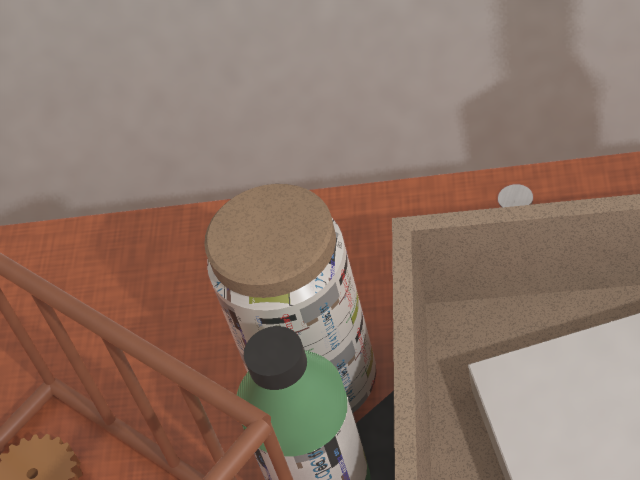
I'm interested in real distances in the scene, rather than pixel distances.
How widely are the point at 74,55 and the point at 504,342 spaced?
53.5 centimetres

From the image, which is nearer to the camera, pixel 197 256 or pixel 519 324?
pixel 519 324

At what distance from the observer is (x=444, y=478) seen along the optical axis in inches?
29.48

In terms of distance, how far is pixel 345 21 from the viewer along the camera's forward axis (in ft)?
3.699

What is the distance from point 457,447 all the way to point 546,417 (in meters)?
0.060

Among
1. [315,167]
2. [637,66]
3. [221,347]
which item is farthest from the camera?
[315,167]

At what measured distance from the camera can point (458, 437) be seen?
764mm

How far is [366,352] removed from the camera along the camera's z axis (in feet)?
2.526

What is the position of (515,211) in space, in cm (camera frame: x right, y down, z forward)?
(11.3, -1.7, 76.9)

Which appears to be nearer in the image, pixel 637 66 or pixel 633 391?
pixel 633 391

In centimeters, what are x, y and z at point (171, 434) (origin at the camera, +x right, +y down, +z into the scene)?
(-9.0, 11.8, 80.5)

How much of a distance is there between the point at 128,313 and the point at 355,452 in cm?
22.1

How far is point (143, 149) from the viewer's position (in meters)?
1.251

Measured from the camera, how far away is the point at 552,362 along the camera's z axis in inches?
29.52

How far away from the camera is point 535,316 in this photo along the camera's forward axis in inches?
31.78

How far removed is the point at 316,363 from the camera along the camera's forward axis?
681 mm

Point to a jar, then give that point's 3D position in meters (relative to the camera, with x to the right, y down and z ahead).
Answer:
[290,278], at (-0.015, 0.020, 0.680)

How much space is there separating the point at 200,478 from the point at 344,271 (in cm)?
15.7
